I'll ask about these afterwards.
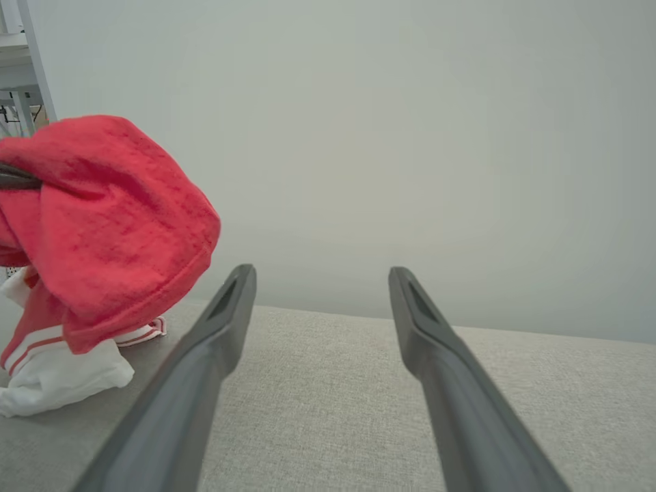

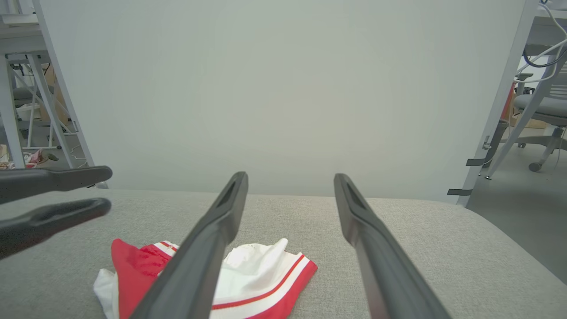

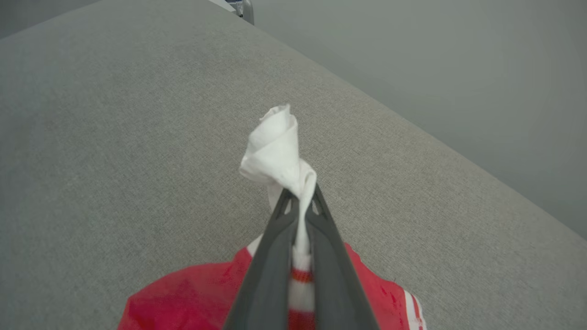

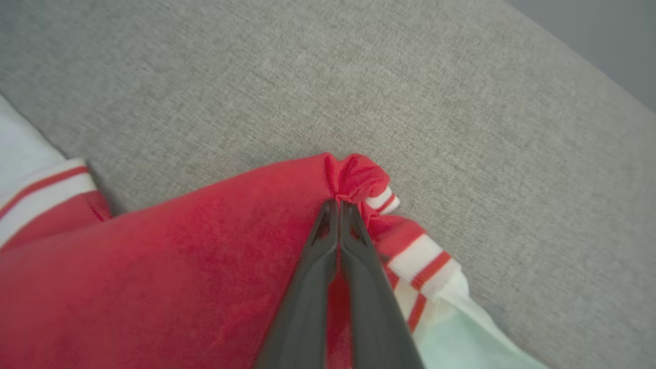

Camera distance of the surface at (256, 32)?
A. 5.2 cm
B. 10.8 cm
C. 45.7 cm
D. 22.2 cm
B. 10.8 cm

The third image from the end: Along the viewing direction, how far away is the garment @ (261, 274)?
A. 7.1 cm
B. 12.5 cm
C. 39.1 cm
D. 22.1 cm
D. 22.1 cm

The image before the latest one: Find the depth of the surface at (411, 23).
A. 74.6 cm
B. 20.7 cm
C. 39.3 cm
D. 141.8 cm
C. 39.3 cm

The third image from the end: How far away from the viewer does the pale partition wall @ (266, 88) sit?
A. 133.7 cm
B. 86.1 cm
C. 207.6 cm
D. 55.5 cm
D. 55.5 cm

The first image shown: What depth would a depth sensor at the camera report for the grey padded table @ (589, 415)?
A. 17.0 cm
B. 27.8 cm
B. 27.8 cm

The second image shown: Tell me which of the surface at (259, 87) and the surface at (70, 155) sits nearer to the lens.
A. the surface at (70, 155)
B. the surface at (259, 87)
B. the surface at (259, 87)

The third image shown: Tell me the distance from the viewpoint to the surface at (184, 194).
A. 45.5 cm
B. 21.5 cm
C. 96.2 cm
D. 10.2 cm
B. 21.5 cm

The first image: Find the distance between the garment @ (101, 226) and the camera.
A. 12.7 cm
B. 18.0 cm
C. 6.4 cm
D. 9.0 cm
B. 18.0 cm

